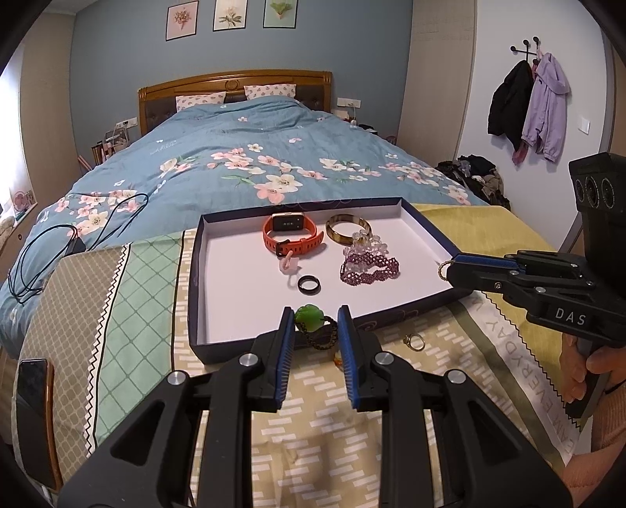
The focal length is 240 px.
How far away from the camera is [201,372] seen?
0.160 m

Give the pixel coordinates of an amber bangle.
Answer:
[348,229]

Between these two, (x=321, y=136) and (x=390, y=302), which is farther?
(x=321, y=136)

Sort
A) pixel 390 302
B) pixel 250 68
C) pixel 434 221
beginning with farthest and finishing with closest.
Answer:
pixel 250 68 > pixel 434 221 > pixel 390 302

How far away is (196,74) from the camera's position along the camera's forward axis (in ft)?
4.949

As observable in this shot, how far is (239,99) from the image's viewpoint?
1664 mm

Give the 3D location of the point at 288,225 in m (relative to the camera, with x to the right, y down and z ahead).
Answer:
(-0.034, -0.034, 0.307)

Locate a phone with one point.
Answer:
(33,414)

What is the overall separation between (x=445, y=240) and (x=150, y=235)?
49.9 cm

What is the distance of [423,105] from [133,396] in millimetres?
2663

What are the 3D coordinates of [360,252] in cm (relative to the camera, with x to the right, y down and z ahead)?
(5.2, 0.0, 27.3)

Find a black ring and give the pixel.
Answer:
(309, 284)

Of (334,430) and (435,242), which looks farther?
(435,242)

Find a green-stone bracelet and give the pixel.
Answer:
(311, 319)

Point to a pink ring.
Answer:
(286, 264)

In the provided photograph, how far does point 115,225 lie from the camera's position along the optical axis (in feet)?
1.565

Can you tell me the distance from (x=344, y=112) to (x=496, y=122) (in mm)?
1471

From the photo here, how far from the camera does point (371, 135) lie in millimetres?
1260

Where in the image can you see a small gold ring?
[414, 341]

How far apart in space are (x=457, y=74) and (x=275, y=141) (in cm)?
175.8

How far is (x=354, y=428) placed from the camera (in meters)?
0.136

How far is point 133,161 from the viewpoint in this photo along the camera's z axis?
0.806m

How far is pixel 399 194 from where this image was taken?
0.634m
